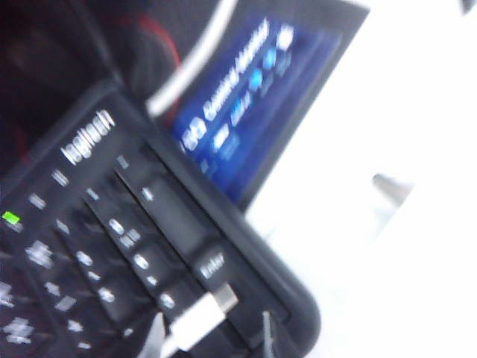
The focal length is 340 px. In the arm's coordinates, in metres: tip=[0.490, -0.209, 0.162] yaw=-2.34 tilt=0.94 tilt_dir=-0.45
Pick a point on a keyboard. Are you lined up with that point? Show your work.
Keyboard: at (118, 238)
Going straight down, the gripper lands at: (249, 315)
Error right in the picture ≈ -0.055 m
Error up in the picture ≈ 0.029 m
Picture right, in the arm's axes = (cos(yaw), sin(yaw)) = (cos(-2.34), sin(-2.34)) = (-0.696, -0.718)
Picture up, in the arm's axes = (-sin(yaw), cos(yaw)) = (0.718, -0.696)
Move = error right × picture right + error up × picture up = -0.055 × (-0.696, -0.718) + 0.029 × (0.718, -0.696) = (0.059, 0.019) m
New position = tip + move = (0.490, -0.209) + (0.059, 0.019) = (0.549, -0.190) m
Length of the move = √(0.059² + 0.019²) = 0.062 m
Lined up (within 0.02 m)? 0.062 ≥ 0.02, so no
